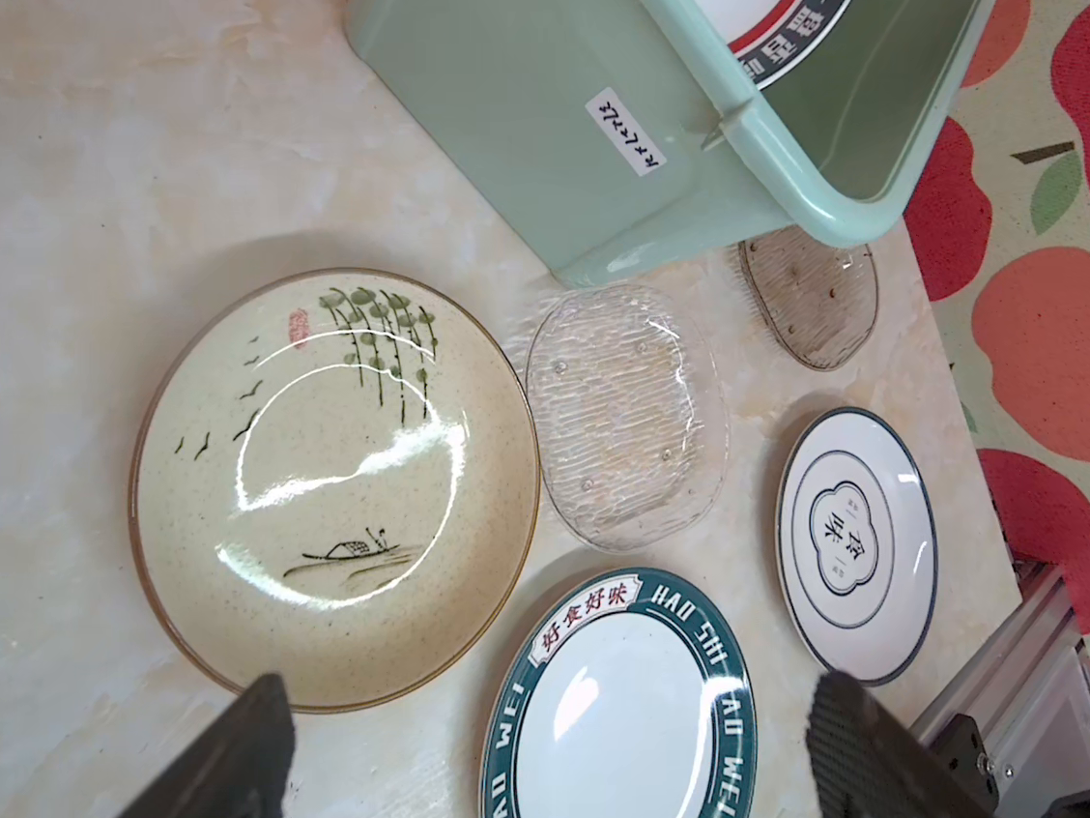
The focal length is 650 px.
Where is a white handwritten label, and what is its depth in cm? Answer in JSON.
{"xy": [604, 108], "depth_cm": 26.7}
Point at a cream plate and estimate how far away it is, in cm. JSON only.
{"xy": [333, 475], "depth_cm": 30.8}
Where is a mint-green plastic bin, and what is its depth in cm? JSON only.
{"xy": [521, 3], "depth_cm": 25.4}
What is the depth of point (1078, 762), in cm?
59.2
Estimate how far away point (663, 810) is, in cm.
37.2
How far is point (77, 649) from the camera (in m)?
0.254
